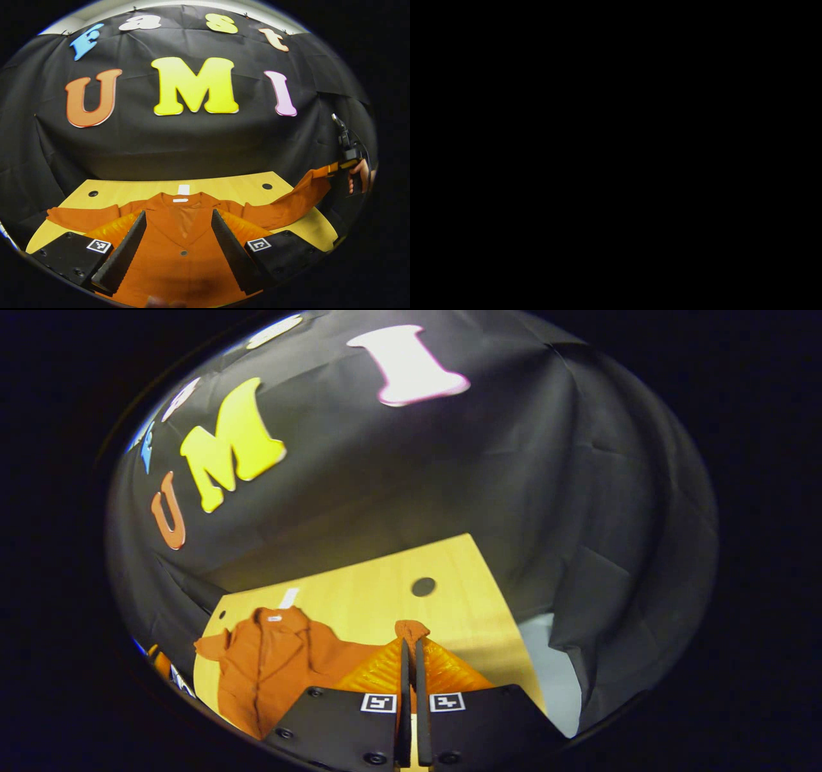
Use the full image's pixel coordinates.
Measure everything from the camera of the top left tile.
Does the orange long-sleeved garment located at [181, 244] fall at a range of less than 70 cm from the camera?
Yes
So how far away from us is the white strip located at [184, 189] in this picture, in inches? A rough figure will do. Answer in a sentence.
The depth of the white strip located at [184, 189] is 23 in.
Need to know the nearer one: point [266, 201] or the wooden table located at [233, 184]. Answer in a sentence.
Of the wooden table located at [233, 184] and point [266, 201], the one nearer the lens is point [266, 201].
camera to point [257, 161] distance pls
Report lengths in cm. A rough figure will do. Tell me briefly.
In camera coordinates, point [257, 161] has a depth of 68 cm.
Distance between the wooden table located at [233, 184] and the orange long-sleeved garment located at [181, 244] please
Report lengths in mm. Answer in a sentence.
The orange long-sleeved garment located at [181, 244] lies at a distance from the wooden table located at [233, 184] of about 404 mm.
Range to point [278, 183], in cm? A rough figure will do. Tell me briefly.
Point [278, 183] is at a depth of 62 cm.
